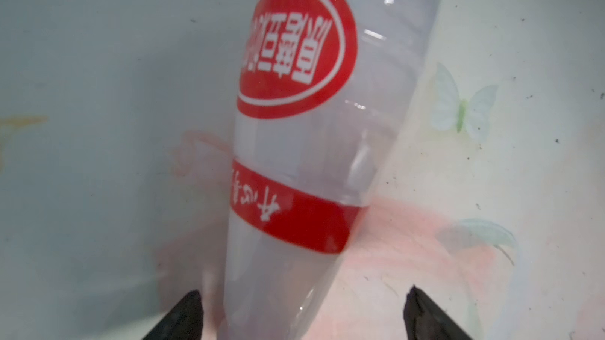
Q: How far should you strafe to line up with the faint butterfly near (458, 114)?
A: 8.3cm right
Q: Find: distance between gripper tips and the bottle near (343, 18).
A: 8.9cm
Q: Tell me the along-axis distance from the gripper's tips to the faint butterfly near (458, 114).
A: 6.6cm
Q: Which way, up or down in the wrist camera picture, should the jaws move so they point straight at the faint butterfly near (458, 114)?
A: up
